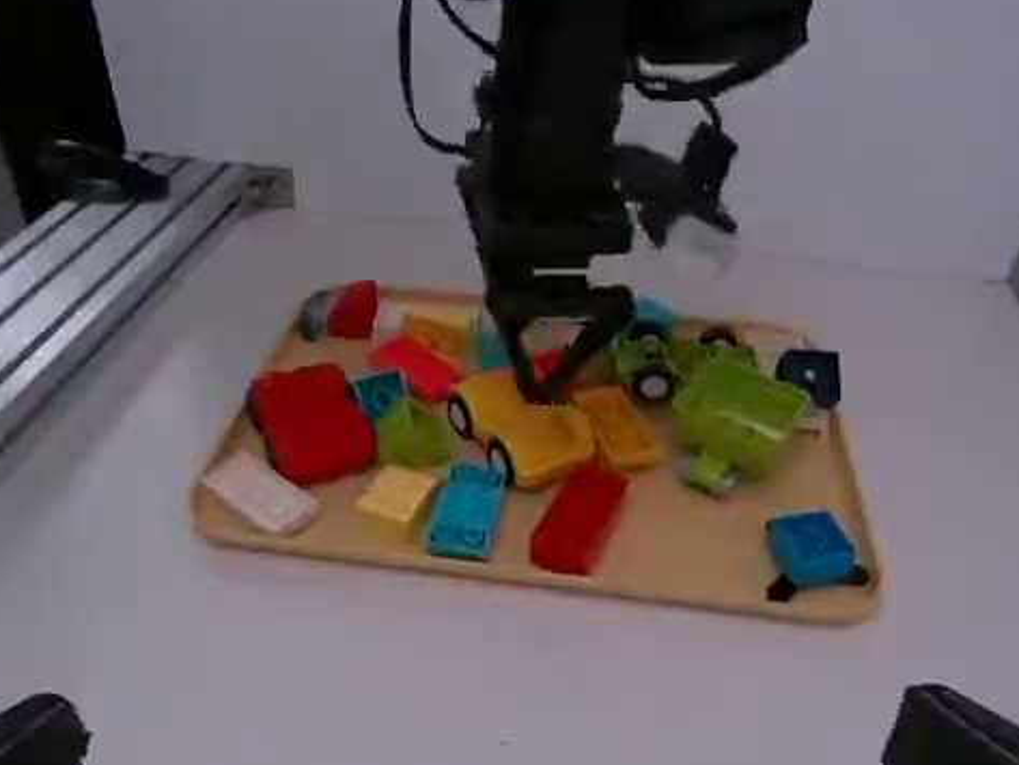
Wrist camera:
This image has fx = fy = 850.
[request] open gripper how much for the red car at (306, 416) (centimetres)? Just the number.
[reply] 5.8
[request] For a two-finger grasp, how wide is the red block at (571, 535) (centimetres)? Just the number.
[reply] 3.4
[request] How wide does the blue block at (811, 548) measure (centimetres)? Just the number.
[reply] 4.1
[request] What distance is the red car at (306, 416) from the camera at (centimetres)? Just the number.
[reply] 50.0
